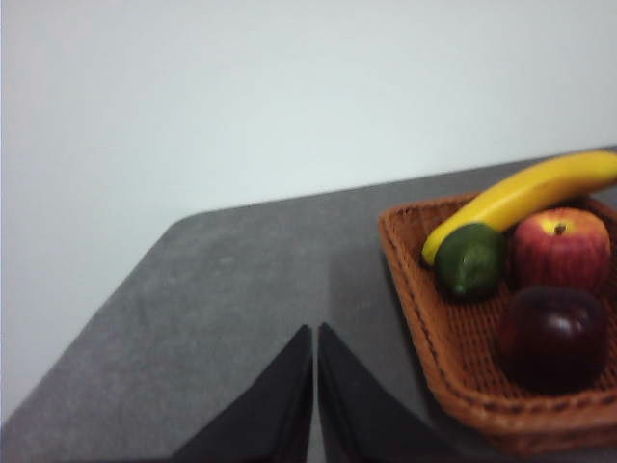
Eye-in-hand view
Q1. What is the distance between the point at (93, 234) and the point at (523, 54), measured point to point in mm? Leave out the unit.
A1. 757

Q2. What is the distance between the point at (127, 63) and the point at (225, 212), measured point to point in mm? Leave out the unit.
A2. 270

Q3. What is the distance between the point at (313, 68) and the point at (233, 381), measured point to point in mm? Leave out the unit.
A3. 487

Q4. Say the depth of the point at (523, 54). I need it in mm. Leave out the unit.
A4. 662

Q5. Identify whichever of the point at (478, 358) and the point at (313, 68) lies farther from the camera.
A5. point at (313, 68)

